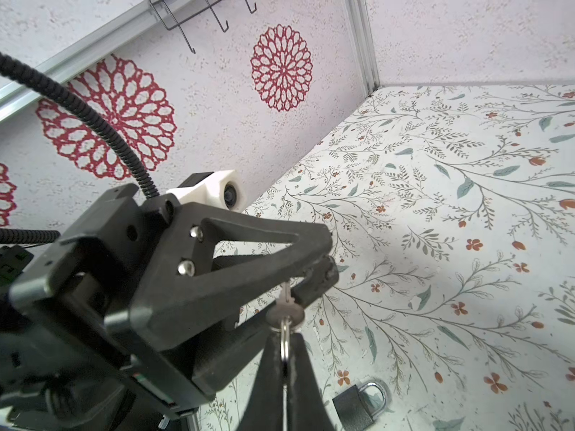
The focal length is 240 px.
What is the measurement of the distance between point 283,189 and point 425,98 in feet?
1.188

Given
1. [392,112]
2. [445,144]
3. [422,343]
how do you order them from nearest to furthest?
[422,343], [445,144], [392,112]

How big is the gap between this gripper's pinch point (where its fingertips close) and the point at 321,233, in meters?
0.048

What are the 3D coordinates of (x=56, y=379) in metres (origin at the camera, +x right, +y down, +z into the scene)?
(-0.096, 0.064, 0.101)

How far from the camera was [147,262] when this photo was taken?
0.332 ft

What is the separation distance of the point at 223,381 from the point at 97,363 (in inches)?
1.97

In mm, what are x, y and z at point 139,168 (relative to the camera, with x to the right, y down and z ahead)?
(-77, -23, 123)

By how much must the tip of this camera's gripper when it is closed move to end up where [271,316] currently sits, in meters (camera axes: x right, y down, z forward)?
(-0.005, -0.007, 0.011)

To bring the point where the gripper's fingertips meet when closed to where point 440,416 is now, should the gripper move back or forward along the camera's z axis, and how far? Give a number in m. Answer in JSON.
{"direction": "forward", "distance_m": 0.118}

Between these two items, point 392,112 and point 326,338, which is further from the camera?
point 392,112

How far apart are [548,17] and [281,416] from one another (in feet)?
2.065

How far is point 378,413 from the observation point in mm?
231

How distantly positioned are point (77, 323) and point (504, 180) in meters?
0.443

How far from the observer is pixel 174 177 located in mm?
532

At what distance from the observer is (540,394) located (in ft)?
0.645

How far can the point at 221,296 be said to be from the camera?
92 mm

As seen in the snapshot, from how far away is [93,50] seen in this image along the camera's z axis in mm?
374

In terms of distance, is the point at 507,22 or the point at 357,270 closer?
the point at 357,270

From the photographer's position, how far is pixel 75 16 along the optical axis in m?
0.365

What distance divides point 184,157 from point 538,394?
0.598 meters

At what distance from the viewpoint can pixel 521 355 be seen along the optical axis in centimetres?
21.5

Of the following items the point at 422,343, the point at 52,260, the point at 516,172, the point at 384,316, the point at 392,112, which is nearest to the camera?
the point at 52,260

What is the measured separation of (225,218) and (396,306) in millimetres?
246

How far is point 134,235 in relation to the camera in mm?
109

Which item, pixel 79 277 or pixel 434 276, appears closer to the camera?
pixel 79 277

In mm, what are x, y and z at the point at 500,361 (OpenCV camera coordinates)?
(189, 121, 218)

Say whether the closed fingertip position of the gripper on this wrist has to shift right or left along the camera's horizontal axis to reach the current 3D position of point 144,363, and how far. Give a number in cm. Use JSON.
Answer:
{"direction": "left", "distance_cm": 5.3}
